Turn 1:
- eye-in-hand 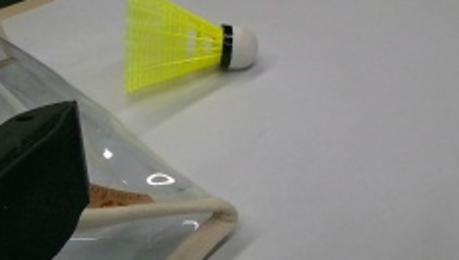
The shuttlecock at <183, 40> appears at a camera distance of 25 cm.
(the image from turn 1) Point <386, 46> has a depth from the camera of 28 cm.
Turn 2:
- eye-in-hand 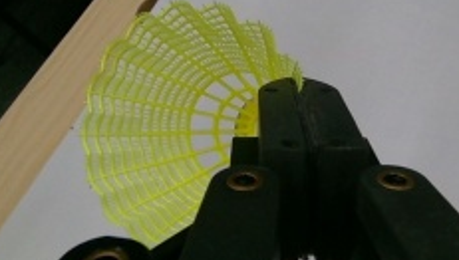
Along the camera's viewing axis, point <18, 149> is 40 cm out.
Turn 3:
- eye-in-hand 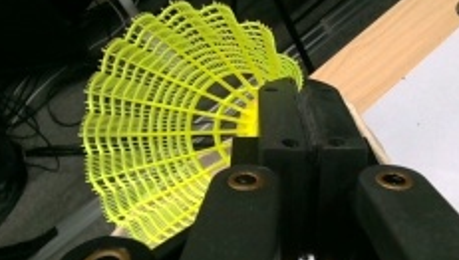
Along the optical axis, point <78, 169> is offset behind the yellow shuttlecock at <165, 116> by 131 cm.
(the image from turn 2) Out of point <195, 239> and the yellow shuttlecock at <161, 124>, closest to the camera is point <195, 239>.
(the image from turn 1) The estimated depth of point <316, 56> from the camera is 28 cm.
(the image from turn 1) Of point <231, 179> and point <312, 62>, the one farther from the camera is point <312, 62>.
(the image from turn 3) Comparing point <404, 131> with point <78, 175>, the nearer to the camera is point <404, 131>.
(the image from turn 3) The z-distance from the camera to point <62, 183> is 147 cm.
